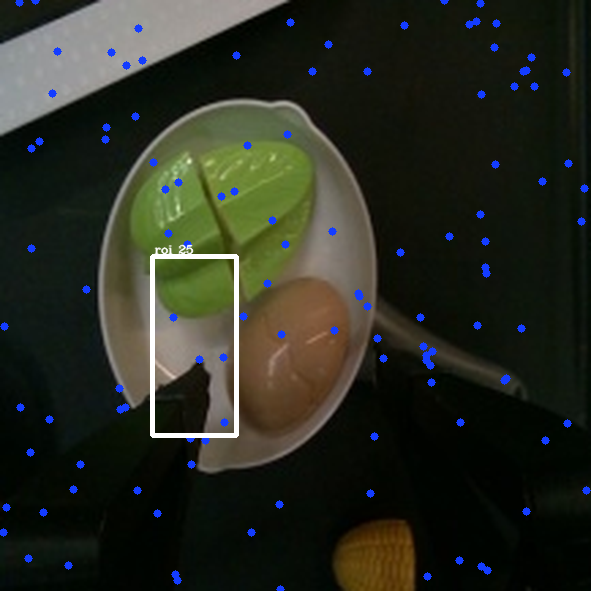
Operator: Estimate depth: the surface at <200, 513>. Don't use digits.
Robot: twenty-one centimetres
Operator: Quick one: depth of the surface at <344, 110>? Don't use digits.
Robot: twenty centimetres
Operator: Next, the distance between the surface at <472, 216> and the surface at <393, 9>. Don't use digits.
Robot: nine centimetres
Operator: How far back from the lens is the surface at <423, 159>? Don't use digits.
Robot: twenty-one centimetres
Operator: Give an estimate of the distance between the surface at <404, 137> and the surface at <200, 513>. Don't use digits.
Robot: seventeen centimetres
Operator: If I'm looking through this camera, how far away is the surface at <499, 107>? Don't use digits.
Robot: twenty-two centimetres
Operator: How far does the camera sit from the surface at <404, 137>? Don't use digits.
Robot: twenty-one centimetres
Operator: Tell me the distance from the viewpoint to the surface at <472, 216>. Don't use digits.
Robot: twenty-three centimetres
